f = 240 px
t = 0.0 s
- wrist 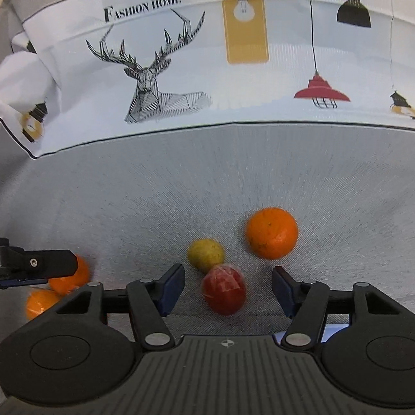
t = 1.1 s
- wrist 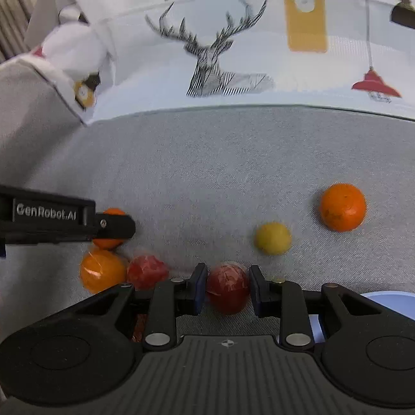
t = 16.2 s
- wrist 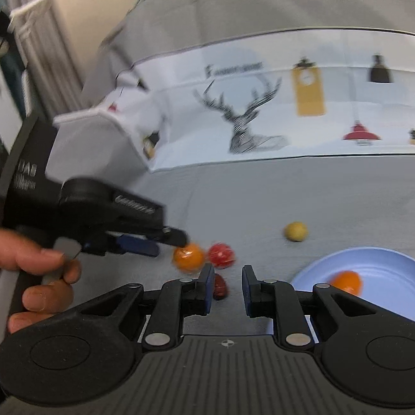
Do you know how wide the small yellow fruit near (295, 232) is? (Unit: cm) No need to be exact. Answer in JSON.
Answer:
{"value_cm": 3}
